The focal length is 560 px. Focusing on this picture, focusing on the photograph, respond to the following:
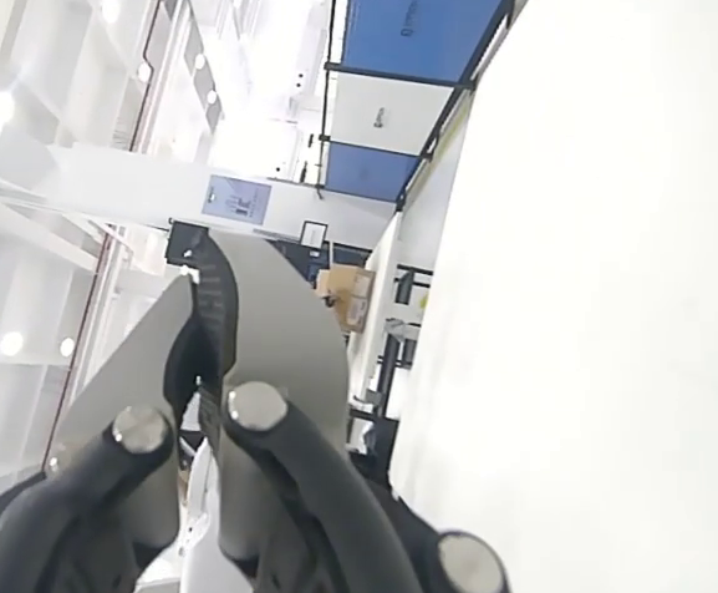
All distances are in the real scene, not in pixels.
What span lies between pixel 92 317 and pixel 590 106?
5.050 m

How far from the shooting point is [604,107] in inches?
15.36

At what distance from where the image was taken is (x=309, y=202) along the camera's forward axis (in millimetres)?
4103

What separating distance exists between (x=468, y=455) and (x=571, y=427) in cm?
18.0

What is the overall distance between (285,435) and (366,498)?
0.015 metres

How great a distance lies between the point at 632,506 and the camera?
280 mm

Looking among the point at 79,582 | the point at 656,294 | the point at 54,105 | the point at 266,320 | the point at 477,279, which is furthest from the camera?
the point at 54,105

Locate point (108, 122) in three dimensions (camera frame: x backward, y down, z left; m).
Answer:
(-4.366, -1.502, 2.164)

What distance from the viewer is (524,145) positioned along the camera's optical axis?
530 mm

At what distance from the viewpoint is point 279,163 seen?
216.00 inches

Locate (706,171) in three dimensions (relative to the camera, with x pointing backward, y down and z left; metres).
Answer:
(-0.278, -0.056, -0.146)

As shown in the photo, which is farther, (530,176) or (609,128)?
(530,176)

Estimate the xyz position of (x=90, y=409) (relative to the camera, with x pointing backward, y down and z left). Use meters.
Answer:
(-0.087, 0.019, 0.046)

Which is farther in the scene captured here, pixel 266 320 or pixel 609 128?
pixel 609 128

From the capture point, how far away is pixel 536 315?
17.00 inches

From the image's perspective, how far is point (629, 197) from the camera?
1.106ft

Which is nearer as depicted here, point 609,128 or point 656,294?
point 656,294

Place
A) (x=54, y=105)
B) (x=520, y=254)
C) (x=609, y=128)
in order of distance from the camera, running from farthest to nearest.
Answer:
1. (x=54, y=105)
2. (x=520, y=254)
3. (x=609, y=128)

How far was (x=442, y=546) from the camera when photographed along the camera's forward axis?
0.261 feet

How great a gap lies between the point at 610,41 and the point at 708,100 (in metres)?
0.142

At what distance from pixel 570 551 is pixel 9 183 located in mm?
3795

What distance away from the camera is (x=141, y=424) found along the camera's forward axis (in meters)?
0.080

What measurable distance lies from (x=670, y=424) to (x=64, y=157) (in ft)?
13.713
